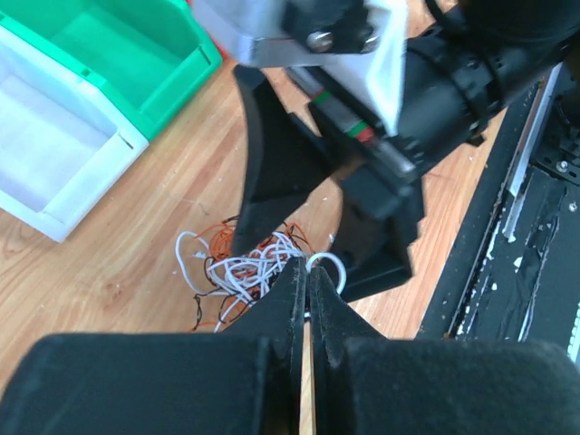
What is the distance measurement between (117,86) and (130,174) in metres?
0.10

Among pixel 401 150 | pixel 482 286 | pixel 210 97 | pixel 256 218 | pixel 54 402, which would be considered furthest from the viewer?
pixel 210 97

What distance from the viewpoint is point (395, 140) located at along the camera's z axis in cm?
15.0

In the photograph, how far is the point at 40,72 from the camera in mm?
353

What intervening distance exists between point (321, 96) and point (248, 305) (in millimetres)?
258

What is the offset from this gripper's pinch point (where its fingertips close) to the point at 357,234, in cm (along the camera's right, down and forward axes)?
(2.2, -1.3, 1.6)

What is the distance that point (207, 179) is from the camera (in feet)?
1.34

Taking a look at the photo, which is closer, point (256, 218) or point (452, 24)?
point (452, 24)

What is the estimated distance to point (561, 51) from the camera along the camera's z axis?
0.18 metres

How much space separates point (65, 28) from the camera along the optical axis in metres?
0.44

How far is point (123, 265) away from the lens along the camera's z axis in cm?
37.2

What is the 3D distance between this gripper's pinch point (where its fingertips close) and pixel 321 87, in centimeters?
7.5

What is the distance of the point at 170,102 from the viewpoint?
39.0 cm

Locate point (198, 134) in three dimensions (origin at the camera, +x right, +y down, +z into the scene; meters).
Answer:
(-0.097, -0.088, 0.422)

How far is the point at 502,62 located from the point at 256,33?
0.379 feet

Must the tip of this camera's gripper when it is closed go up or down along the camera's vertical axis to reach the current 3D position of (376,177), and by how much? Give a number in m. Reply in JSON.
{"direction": "up", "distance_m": 0.035}

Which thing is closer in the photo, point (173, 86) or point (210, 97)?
point (173, 86)

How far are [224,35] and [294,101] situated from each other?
339 mm

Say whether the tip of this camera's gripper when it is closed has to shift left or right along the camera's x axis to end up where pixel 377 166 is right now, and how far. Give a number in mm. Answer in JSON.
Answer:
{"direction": "right", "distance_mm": 25}

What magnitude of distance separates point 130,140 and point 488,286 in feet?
1.28

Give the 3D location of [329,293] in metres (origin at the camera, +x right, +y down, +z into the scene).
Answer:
(0.011, 0.021, 0.108)

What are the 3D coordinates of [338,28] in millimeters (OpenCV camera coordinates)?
(14, -55, 113)

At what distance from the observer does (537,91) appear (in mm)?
502

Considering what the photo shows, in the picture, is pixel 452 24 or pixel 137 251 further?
pixel 137 251

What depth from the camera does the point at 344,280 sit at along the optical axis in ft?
0.64

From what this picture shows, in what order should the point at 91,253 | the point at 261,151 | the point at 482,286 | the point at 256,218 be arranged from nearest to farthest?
the point at 261,151 < the point at 256,218 < the point at 91,253 < the point at 482,286

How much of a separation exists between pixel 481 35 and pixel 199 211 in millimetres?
300
